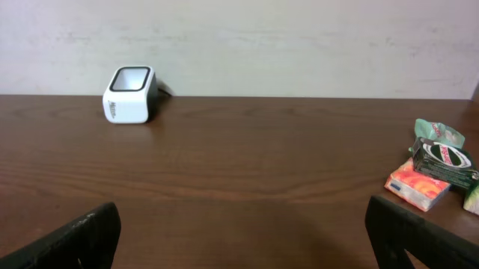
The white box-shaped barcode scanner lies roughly 437 millimetres from the fingertips.
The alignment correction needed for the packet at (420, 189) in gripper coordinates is 227 millimetres right and 117 millimetres down.
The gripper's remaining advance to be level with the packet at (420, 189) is 174 millimetres.
